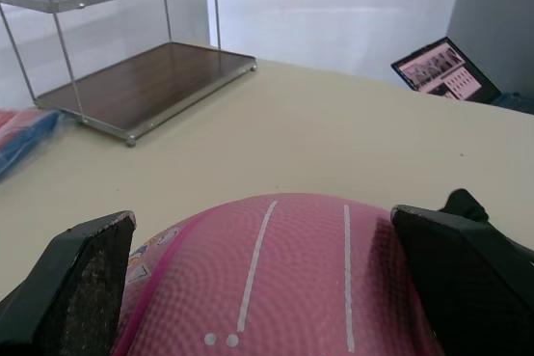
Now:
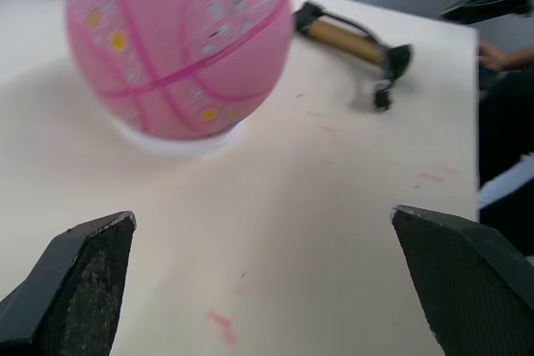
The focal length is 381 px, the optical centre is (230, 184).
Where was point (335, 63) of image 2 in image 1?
hidden
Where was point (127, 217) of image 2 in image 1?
on the gripper
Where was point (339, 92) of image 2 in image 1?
out of view
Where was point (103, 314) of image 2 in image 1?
on the gripper
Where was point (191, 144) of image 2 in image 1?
out of view
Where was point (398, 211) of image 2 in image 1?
on the gripper
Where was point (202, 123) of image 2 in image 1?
out of view
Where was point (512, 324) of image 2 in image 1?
on the gripper
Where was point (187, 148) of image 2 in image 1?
out of view
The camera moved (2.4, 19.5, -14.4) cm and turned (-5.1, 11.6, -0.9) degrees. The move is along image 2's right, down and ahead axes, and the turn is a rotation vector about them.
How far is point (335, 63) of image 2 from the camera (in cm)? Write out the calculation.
In image 1: hidden, so can't triangulate
Estimated depth ≈ 47.4 cm
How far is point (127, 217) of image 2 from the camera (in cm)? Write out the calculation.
In image 1: it moves with the camera, so can't triangulate
Estimated depth ≈ 9.8 cm
